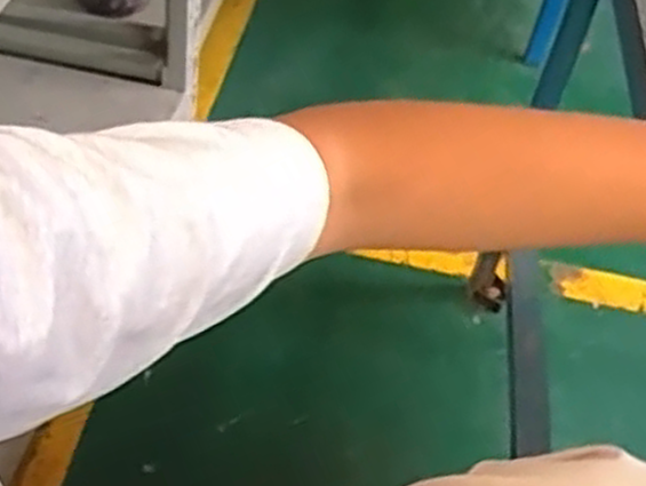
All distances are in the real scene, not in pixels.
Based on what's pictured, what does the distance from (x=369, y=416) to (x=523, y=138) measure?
1.051 m

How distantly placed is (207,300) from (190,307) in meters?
0.015

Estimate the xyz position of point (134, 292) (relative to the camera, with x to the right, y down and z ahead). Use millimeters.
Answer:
(-62, 16, 290)

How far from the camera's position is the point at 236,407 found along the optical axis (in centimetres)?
134.3

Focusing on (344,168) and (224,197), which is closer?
(224,197)

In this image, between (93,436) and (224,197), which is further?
(93,436)

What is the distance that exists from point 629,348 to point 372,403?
0.453 m

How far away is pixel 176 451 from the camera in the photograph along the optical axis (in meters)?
1.304

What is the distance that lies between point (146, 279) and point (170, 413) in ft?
3.486

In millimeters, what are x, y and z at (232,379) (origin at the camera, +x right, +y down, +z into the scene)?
(-137, 204, 1355)

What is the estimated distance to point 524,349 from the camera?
1223mm

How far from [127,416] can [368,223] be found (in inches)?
38.72

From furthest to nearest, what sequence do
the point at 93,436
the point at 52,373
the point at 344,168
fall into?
the point at 93,436
the point at 344,168
the point at 52,373

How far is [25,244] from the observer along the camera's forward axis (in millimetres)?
257

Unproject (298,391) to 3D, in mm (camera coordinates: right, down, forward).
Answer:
(-38, 226, 1384)

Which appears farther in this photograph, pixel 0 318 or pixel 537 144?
pixel 537 144

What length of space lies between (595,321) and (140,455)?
79.9cm

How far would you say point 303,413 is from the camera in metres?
1.372

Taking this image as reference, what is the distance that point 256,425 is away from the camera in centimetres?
134.4

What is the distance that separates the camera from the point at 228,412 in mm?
1338

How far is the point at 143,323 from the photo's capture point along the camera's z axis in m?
0.305

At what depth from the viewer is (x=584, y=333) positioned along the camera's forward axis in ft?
5.204

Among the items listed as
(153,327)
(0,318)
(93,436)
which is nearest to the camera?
(0,318)
